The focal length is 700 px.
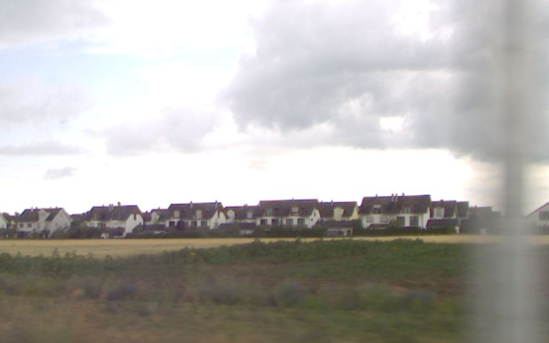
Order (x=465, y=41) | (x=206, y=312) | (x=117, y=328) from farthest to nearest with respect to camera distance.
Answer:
(x=206, y=312), (x=117, y=328), (x=465, y=41)

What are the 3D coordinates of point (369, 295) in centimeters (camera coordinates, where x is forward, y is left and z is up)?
(1776, -228, -298)

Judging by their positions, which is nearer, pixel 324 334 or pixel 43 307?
pixel 324 334

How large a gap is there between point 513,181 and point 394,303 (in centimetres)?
1589

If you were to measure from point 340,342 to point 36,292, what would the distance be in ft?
45.0

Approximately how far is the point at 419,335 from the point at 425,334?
94cm

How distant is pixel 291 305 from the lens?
17.4 metres

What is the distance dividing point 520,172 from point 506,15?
0.41 metres

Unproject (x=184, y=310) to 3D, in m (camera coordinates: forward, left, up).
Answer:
(16.49, 2.14, -3.20)

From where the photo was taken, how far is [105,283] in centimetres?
2149

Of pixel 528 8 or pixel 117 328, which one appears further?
pixel 117 328

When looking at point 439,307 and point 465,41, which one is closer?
point 465,41

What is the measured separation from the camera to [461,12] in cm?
211

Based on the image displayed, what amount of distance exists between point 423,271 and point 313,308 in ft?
63.8

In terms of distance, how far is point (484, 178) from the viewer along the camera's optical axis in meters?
2.11

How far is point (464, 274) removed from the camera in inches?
1338

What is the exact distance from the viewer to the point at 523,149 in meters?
2.22

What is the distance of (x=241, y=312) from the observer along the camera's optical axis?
15920 millimetres

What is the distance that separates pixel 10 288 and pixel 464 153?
22.2 m

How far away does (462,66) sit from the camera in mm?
2100

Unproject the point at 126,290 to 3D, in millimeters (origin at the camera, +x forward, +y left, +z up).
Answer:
(20200, 4383, -3424)

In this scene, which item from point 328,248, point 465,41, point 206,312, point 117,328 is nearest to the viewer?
point 465,41

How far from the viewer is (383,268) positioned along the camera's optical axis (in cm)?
3675
